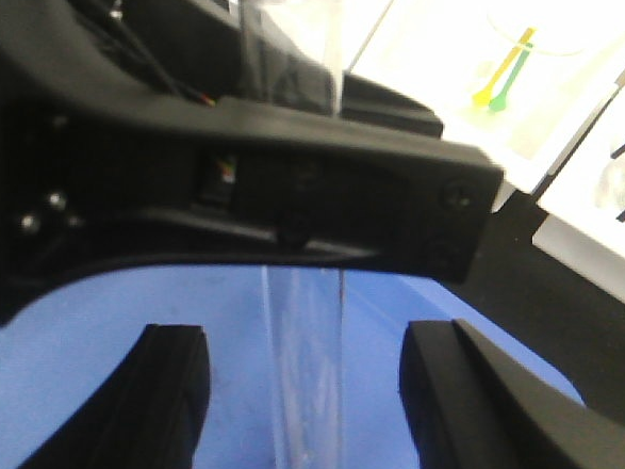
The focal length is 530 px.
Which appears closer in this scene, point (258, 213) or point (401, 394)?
point (258, 213)

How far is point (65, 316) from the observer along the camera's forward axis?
1.002 ft

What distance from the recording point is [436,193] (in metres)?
0.07

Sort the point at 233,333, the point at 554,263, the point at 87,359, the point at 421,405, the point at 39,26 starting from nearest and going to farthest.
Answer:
the point at 39,26, the point at 421,405, the point at 87,359, the point at 233,333, the point at 554,263

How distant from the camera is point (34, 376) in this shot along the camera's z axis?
0.28 metres

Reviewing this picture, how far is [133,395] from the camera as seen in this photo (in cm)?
9.1

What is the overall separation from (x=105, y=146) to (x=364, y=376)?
0.27 metres

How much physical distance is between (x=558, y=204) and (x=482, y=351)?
279 millimetres

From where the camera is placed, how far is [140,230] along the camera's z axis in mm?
73

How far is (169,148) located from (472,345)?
66 mm

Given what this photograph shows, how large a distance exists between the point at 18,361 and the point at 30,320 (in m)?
0.03

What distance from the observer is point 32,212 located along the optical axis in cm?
7.0

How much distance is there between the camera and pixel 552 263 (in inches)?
15.34

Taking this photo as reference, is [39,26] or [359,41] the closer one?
[39,26]

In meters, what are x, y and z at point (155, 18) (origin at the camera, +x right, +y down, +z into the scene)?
(-0.035, -0.048, 0.117)

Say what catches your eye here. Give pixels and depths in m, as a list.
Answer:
- test tube [302, 333]: 0.136 m

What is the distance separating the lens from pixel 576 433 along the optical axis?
71 mm

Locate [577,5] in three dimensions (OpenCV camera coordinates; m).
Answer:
(0.235, -0.203, 0.469)
